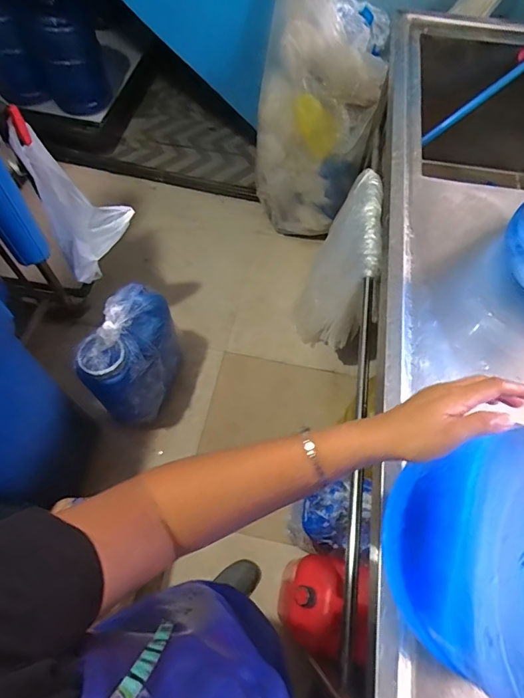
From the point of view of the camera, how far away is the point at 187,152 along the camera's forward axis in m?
2.296

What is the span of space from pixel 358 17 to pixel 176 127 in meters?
1.265

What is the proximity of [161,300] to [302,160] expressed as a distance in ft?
2.393

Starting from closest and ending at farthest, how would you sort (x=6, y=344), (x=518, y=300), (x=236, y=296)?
(x=518, y=300) → (x=6, y=344) → (x=236, y=296)

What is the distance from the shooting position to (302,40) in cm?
126.5

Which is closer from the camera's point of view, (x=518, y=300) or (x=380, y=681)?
(x=380, y=681)

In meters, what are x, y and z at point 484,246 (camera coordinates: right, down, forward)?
(0.392, -0.181, 0.754)

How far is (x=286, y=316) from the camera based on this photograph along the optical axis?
5.239ft

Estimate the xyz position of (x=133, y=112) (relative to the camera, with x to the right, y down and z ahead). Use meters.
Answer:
(-0.710, -1.312, 2.372)

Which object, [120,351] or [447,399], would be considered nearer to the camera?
[447,399]

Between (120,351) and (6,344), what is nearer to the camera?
(6,344)

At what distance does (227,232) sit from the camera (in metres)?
1.939

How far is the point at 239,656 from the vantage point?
32.7 cm

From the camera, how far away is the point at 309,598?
2.892 ft

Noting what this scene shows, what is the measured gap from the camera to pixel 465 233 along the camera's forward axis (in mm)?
758

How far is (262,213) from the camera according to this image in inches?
76.93

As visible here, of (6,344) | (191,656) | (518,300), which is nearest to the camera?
(191,656)

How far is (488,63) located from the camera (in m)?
1.077

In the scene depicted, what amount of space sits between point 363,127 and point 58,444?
132.0 centimetres

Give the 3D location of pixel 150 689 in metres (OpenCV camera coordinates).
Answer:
(-0.059, 0.180, 0.226)

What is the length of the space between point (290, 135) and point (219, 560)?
4.588ft

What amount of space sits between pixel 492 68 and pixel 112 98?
171.7 cm

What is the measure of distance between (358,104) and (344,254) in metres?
0.491
